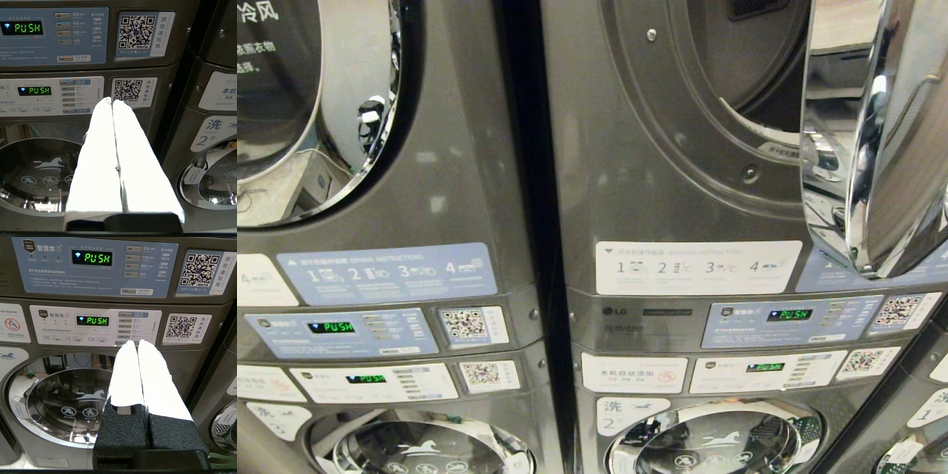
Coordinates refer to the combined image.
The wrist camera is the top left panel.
Estimate the camera's range to the QR label @ (133, 91). 50.5 cm.
What's the minimum gripper opening that fits around the QR label @ (133, 91)? 10.2 cm.
